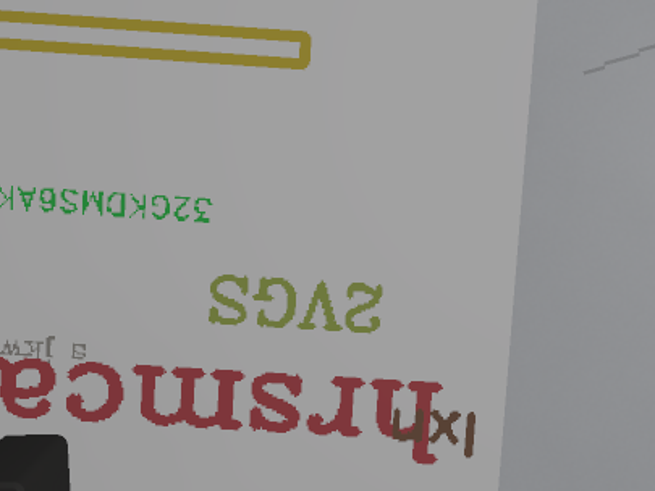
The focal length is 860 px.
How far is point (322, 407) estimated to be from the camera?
153mm

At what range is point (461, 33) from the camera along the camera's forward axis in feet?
0.477

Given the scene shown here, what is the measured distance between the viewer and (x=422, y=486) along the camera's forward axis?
0.154m

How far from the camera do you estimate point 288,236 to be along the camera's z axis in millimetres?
150

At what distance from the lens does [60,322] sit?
6.00 inches

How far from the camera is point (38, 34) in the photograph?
0.147m

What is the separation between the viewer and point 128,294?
0.498 ft

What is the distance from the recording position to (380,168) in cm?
14.8

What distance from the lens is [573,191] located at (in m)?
0.148
